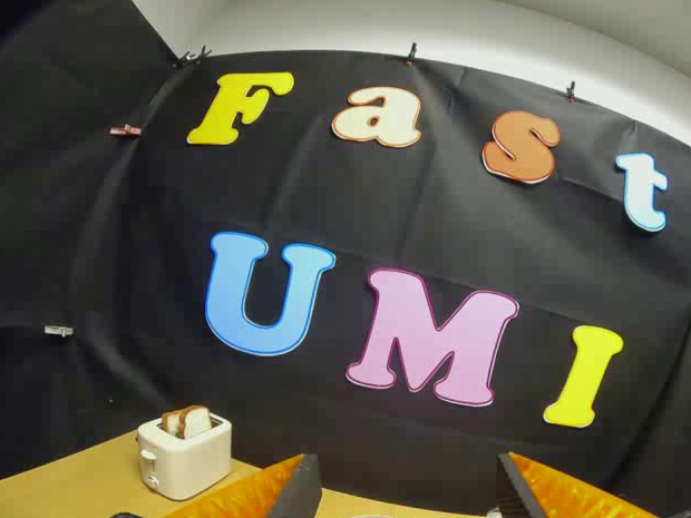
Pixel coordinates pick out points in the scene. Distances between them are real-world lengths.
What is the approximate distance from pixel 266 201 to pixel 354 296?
376 millimetres

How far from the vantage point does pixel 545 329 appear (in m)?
0.758

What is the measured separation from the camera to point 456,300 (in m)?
0.813

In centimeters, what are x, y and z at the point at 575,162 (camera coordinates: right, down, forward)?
(59.0, -32.9, 81.2)

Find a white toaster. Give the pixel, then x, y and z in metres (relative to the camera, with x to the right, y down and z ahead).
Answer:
[184, 456], at (-0.347, 0.420, 0.577)

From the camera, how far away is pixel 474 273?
81.5cm

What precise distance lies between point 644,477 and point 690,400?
289 mm

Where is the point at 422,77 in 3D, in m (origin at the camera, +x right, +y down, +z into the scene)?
(0.191, -0.626, 0.941)

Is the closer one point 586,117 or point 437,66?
point 586,117

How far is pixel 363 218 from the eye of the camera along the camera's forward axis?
88.9 cm

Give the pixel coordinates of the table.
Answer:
[51, 508]

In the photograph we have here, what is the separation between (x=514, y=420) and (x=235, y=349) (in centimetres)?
74.1

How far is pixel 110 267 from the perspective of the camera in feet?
3.321

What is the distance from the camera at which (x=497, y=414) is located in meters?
0.745

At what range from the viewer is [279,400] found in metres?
0.857

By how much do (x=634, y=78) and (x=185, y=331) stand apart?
5.779 ft

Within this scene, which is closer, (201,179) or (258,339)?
(258,339)

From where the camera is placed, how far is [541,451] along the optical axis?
70.2 cm
